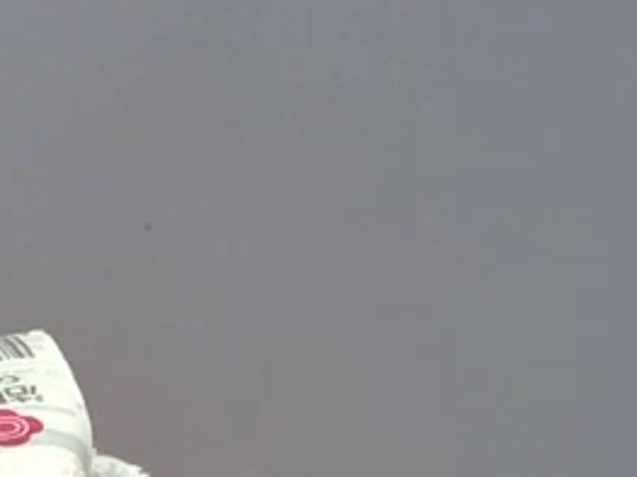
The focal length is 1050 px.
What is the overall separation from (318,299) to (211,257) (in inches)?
2.78

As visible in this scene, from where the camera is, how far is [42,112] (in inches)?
25.76

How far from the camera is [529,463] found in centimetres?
65.8

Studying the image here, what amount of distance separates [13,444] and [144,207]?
0.516 metres

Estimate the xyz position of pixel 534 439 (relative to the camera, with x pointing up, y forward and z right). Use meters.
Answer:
(-0.123, 0.655, 0.128)

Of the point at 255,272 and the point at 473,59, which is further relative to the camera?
the point at 255,272

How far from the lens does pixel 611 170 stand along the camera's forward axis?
61.1 centimetres

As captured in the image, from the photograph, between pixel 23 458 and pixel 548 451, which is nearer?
pixel 23 458

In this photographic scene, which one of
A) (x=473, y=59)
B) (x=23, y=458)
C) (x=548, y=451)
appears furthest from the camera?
(x=548, y=451)

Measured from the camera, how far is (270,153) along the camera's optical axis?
2.088 feet

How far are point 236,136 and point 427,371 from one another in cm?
18.3

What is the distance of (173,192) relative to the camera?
0.652 metres

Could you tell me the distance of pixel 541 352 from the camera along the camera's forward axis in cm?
64.1

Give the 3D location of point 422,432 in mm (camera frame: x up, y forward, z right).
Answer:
(-121, 664, 63)

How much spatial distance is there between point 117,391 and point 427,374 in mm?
204

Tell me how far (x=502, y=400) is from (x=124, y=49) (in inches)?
12.18

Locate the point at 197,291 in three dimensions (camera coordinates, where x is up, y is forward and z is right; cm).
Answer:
(-3.4, 66.5, -7.8)

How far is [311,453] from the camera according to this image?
2.225 feet

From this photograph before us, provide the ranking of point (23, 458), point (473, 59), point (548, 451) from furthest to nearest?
1. point (548, 451)
2. point (473, 59)
3. point (23, 458)

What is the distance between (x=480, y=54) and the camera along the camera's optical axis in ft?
1.988

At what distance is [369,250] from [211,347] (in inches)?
4.68

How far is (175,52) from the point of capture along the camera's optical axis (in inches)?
24.86
